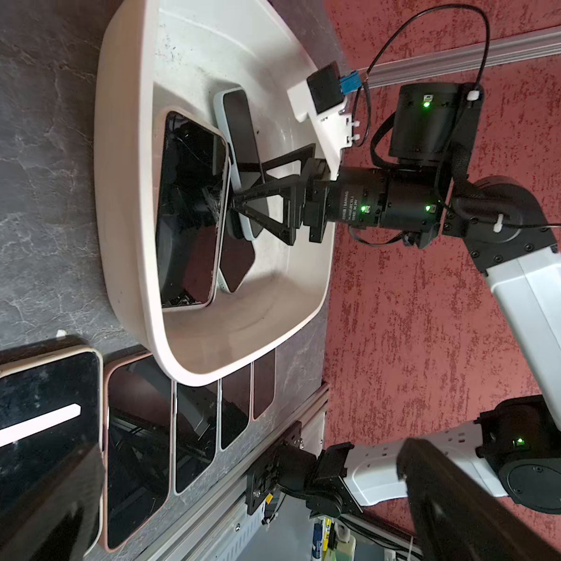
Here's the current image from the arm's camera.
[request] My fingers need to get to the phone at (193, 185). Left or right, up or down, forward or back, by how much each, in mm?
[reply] left 52, up 32 and forward 213
